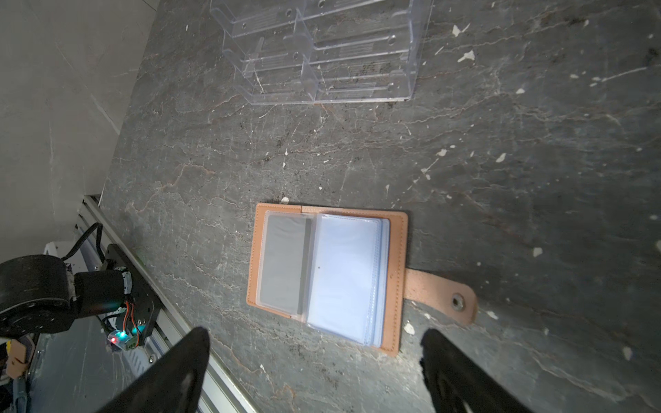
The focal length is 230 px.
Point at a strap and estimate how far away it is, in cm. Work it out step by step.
Pixel: (448, 296)
Edges: (433, 308), (446, 279)
Size in pixels = √((446 - 433)² + (308 - 279)²) = 32 px
Real size ≈ 2.2 cm
Depth = focal length × real size / size in pixels = 230 × 2.2 / 32 = 15.8 cm
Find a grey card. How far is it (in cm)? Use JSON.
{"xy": [285, 251], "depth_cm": 23.4}
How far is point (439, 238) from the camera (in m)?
0.176
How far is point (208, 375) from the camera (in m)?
0.279
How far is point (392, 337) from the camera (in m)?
0.180
